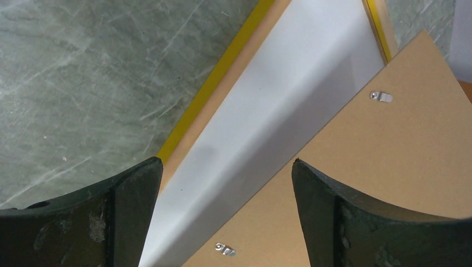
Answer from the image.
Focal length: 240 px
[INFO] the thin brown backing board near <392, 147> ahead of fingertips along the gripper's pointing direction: 6 cm
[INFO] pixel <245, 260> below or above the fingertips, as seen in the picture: below
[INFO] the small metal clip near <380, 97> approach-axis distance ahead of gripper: 10 cm
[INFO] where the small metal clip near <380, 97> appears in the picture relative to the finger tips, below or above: above
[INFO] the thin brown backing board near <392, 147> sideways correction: right by 17 cm
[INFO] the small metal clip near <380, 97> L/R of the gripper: right
